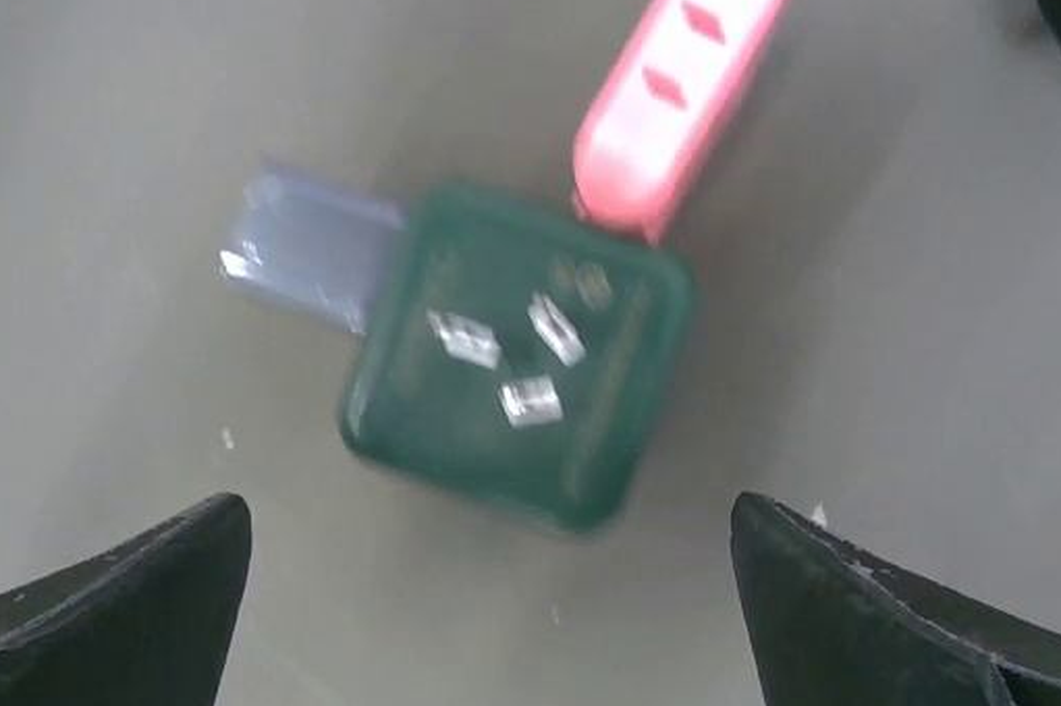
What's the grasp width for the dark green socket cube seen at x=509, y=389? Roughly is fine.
I'd put it at 0.06 meters.
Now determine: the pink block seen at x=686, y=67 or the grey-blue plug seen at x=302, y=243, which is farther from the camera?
It's the grey-blue plug.
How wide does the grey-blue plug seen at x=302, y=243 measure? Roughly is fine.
About 0.03 meters.
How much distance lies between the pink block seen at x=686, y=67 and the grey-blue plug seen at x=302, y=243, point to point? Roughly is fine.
Just about 0.08 meters.
